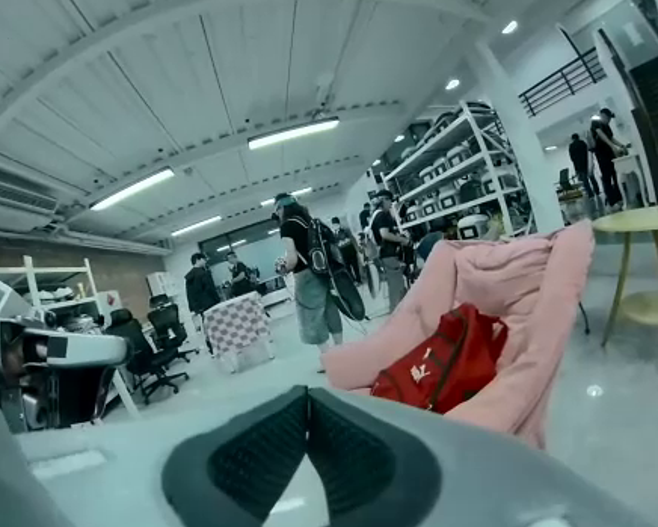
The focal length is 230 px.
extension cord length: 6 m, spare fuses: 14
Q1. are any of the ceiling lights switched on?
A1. yes, several of the ceiling lights are on.

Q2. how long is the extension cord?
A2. the extension cord is 6 m long.

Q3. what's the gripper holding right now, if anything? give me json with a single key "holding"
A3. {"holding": null}

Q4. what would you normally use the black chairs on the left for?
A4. they're normally used for sitting on, usually at a desk.

Q5. How far would I have to move to get from the backpack located at column 438, row 360 to the spot at pixel column 132, row 408 in a straight line?
A5. ~2.21 metres

Q6. distance from camera to the backpack located at column 438, row 360?
A6. ~0.64 metres

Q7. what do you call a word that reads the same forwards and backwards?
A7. it's called a palindrome.

Q8. How do the spot at pixel column 213, row 335 and the spot at pixel column 195, row 168 compare, which is closer to the camera?
A8. the spot at pixel column 213, row 335

